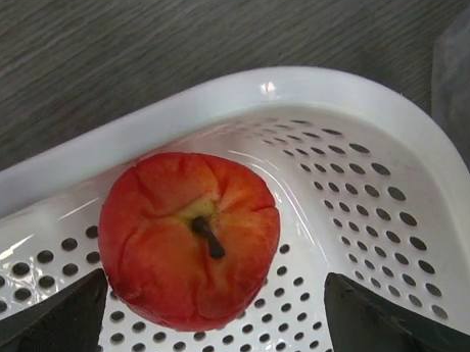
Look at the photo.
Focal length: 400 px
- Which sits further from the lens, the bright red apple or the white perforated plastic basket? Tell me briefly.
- The white perforated plastic basket.
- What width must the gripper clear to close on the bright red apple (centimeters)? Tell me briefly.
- Close to 5.7 cm.
